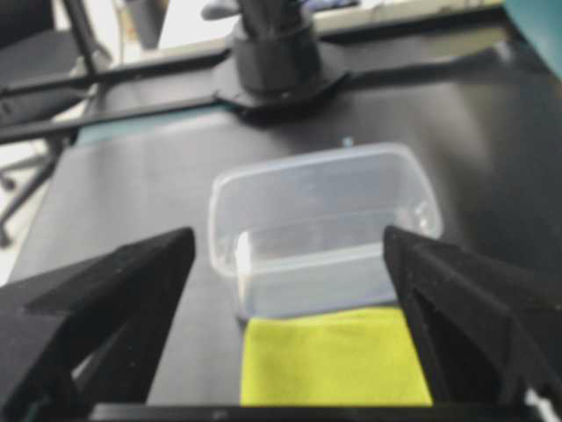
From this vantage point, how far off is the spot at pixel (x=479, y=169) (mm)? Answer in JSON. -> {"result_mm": 548}
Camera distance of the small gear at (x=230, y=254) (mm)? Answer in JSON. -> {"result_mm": null}
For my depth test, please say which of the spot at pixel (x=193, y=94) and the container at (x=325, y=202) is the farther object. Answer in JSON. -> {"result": "spot at pixel (x=193, y=94)"}
